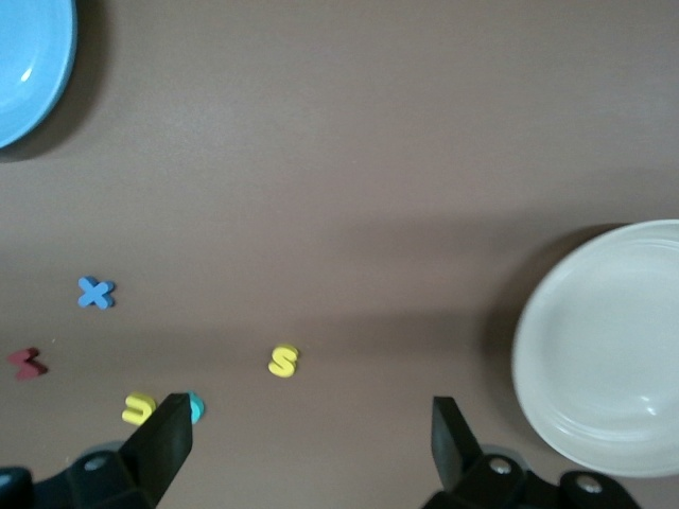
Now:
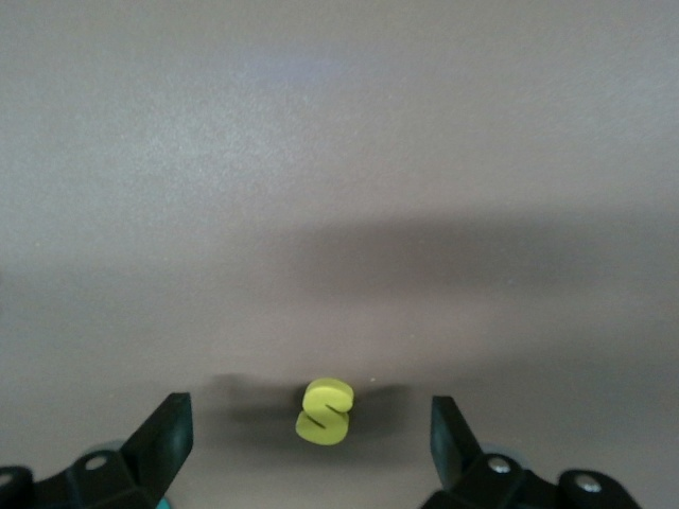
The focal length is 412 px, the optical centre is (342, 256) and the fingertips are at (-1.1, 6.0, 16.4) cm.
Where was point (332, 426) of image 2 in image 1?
[286, 367]
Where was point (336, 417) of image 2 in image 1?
[288, 363]
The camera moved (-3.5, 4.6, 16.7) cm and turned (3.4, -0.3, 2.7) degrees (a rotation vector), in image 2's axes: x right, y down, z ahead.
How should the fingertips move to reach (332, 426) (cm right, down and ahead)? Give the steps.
Same point in image 1: (286, 367)
Lens distortion: small
Without the rotation = (286, 367) rotated by (-3.4, 0.3, -2.7) degrees = (293, 396)
Shift in x = 293 - 332 = -39 px
Pixels from centre = 293 - 342 = -49 px
Depth = (focal length * move right - pixels from centre * move ahead) / shift = (412 * (-3.5) - (-49) * 16.7) / (-39) = (-1442 - (-818.3)) / (-39) = -623.7 / (-39) = 16.0 cm
Right of the camera = (x - centre x) * depth / focal length = (332 - 342) * 16.0 / 412 = -0.4 cm
Down from the camera = (y - centre y) * depth / focal length = (426 - 256) * 16.0 / 412 = 6.6 cm
Offset = (right, down, depth) - fingertips = (-0.4, 6.6, 16.0) - (-1.1, 6.0, 16.4) = (0.7, 0.6, -0.4) cm
Between the fingers? yes
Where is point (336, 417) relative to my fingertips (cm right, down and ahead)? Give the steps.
Same point in image 1: (288, 363)
Lens distortion: small
Without the rotation = (288, 363) rotated by (-3.4, 0.3, -2.7) degrees = (295, 392)
Shift in x = 295 - 336 = -41 px
Pixels from centre = 295 - 342 = -47 px
Depth = (focal length * move right - pixels from centre * move ahead) / shift = (412 * (-3.5) - (-47) * 16.7) / (-41) = (-1442 - (-784.9)) / (-41) = -657.1 / (-41) = 16.0 cm
Right of the camera = (x - centre x) * depth / focal length = (336 - 342) * 16.0 / 412 = -0.2 cm
Down from the camera = (y - centre y) * depth / focal length = (417 - 256) * 16.0 / 412 = 6.3 cm
Offset = (right, down, depth) - fingertips = (-0.2, 6.3, 16.0) - (-1.1, 6.0, 16.4) = (0.9, 0.3, -0.4) cm
Between the fingers? yes
